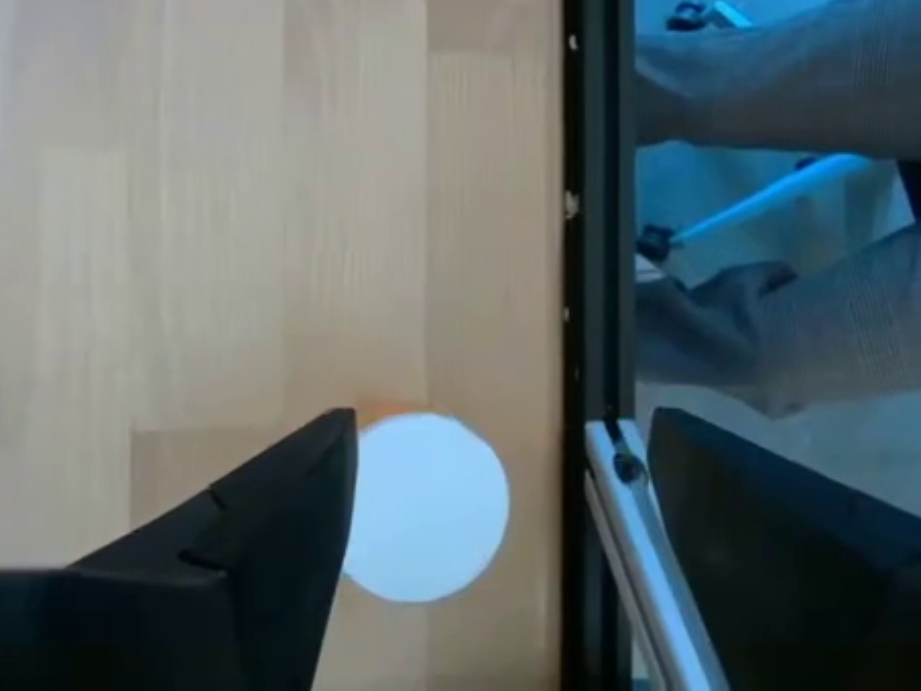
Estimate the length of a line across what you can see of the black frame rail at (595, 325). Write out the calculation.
Actual span ≈ 2.4 cm
Opposite edges: (566, 325), (631, 325)
Apparent span = 631 − 566 = 65 px
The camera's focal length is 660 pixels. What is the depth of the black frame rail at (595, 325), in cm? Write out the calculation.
Depth = focal length × actual span ÷ apparent span = 660 × 2.4 ÷ 65 = 24.4 cm
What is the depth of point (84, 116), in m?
0.20
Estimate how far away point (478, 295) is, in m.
0.23
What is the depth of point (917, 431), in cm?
120.3
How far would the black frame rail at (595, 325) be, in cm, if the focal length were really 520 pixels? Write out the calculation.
Depth = focal length × actual span ÷ apparent span = 520 × 2.4 ÷ 65 = 19.2 cm
